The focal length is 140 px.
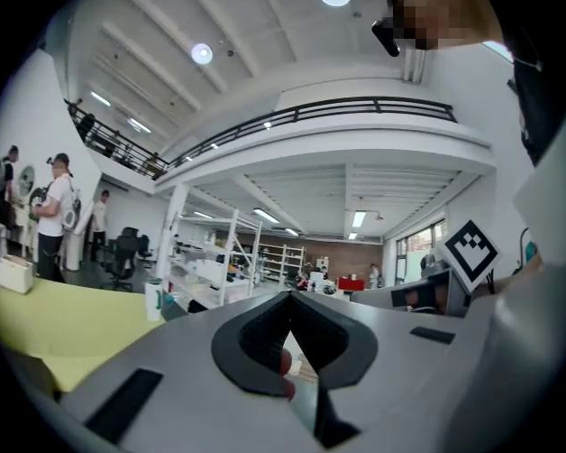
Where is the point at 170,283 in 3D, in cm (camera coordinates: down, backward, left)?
(134.3, -254.7, 261.8)

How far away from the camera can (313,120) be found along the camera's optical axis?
138.5 cm

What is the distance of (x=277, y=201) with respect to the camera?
3.792 metres

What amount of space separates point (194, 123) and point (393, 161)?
627.0 centimetres

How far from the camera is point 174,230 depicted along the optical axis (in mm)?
2596

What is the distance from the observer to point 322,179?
7.796ft

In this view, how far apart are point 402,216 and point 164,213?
870.2 cm

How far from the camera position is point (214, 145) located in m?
2.903

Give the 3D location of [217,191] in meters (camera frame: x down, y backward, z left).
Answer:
(-1.019, -3.748, 1.933)

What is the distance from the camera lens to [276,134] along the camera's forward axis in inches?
61.89

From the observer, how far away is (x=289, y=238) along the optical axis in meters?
6.582

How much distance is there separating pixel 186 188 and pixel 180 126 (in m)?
4.960

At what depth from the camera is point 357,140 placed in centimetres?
120.2

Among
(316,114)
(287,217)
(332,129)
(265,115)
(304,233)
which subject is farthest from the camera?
(304,233)

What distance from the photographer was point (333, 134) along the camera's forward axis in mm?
1329

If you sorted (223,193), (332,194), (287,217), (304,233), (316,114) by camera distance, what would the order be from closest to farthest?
(316,114)
(332,194)
(223,193)
(287,217)
(304,233)

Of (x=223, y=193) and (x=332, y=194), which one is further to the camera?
(x=223, y=193)

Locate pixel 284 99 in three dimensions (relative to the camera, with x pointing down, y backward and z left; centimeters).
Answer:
(-287.5, -241.0, -1.0)

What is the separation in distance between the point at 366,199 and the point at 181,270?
4.414 metres

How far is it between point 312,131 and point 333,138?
263 mm

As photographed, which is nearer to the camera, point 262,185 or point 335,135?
point 335,135

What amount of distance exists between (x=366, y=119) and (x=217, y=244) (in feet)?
8.566
